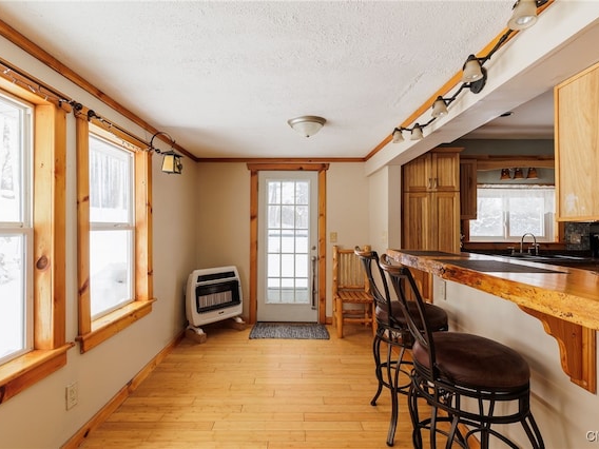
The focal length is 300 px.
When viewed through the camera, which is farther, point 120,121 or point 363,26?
point 120,121

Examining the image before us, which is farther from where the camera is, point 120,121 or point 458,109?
point 120,121

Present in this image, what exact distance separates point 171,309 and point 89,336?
54.8 inches

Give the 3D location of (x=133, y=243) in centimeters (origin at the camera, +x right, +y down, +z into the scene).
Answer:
(-144, 17, 259)

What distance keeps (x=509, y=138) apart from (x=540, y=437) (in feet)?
11.7

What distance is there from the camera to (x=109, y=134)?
7.04 feet

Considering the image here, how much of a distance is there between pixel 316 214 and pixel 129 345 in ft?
8.35

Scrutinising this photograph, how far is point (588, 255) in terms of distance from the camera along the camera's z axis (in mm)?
3824

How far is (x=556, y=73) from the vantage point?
51.9 inches

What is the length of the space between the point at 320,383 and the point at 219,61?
2428mm

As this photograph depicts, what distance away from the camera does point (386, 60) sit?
1620mm

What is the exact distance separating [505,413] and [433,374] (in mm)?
754

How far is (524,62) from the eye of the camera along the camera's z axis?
4.20 feet

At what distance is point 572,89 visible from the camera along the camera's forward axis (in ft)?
4.21

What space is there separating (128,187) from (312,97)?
1.71 metres

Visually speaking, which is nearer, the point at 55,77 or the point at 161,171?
the point at 55,77

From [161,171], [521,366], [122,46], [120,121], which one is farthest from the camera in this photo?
[161,171]

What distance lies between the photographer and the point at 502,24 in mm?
1330

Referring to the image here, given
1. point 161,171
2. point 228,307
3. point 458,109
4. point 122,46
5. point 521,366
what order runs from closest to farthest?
point 521,366, point 122,46, point 458,109, point 161,171, point 228,307

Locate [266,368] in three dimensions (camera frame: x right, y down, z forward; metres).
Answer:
(-0.31, 1.31, 2.75)

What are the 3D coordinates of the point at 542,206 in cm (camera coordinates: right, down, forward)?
(336, -25, 432)

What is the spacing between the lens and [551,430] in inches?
53.0

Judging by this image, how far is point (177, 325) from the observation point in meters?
3.34
